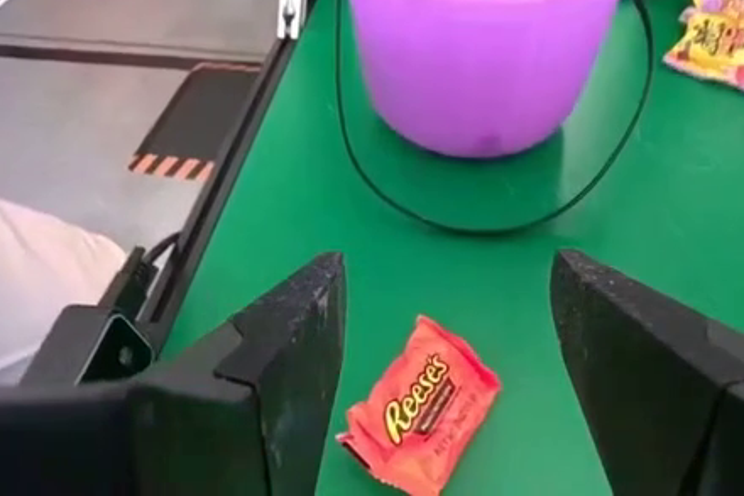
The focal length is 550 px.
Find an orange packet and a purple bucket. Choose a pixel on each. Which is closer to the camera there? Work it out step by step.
Orange packet: pixel (413, 425), depth: about 23.8 cm
Purple bucket: pixel (475, 58), depth: about 28.2 cm
Comparison: 23.8 < 28.2
Closer to the camera: orange packet
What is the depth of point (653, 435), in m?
0.071
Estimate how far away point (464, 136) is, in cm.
33.5
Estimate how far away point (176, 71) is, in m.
1.792
